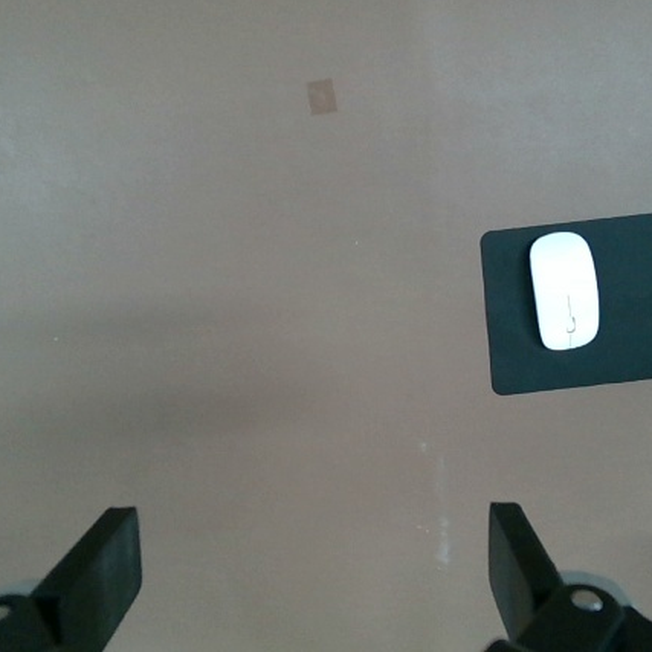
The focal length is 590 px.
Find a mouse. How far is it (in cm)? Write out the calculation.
Position in the image: (564, 290)
Opposite edges: (557, 232), (573, 348)
Span in the image = sqrt((573 - 557)**2 + (348 - 232)**2) = 117 px
Actual span ~ 11.2 cm
Distance = focal length * actual span / span in the image = 590 * 11.2 / 117 = 56.5 cm
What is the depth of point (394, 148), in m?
0.55
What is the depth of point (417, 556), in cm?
61.6
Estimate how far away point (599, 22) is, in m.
0.53
